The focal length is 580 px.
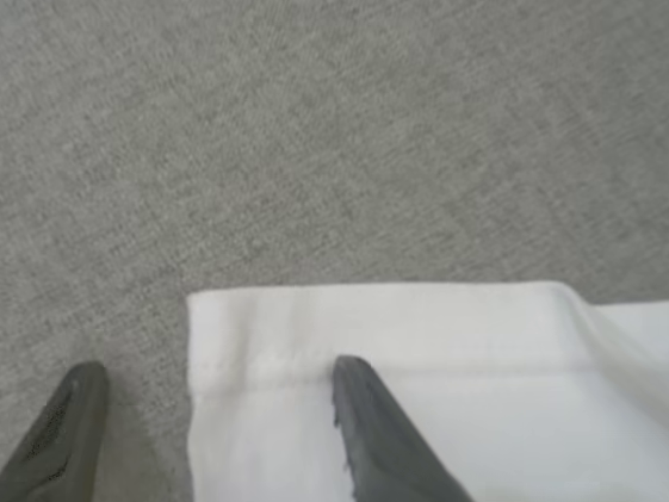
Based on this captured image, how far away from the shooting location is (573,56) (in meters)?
0.131

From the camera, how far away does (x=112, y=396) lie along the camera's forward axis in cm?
9.5

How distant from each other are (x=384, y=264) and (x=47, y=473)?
0.067 metres

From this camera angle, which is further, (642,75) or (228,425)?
(642,75)

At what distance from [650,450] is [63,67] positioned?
0.127m

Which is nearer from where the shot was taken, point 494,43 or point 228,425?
point 228,425

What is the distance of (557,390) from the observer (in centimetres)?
10.5

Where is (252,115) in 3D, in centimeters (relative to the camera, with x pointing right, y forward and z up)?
(-1.6, 11.5, 2.6)

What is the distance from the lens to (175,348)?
0.325 ft

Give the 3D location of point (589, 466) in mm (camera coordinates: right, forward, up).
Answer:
(42, 103, -36)

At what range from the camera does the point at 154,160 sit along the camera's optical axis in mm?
109

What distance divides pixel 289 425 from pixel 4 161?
0.072m

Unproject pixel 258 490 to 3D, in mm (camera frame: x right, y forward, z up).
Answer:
(-13, 94, -41)

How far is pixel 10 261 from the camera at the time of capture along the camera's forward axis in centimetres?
9.8

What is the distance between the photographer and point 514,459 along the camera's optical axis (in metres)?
0.102

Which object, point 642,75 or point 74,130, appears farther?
point 642,75

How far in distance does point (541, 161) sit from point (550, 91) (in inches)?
0.61

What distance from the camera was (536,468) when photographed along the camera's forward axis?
0.334ft

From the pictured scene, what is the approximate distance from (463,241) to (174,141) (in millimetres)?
56

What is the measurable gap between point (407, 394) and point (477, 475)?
0.018m

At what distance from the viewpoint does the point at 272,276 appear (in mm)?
104
